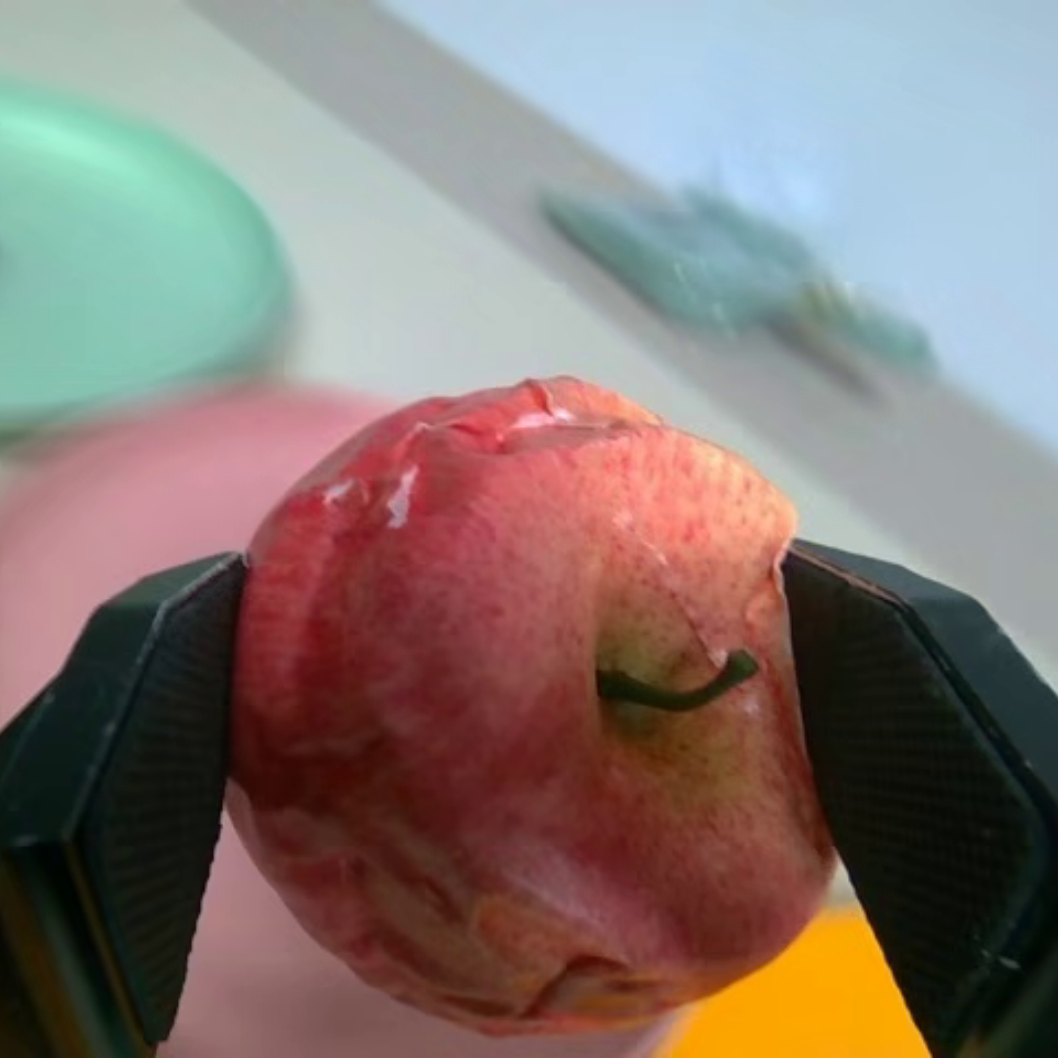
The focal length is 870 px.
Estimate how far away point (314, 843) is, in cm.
8.4
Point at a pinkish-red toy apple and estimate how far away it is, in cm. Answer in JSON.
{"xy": [521, 787], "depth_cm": 7.9}
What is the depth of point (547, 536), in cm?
8.6
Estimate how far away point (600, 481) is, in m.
0.09
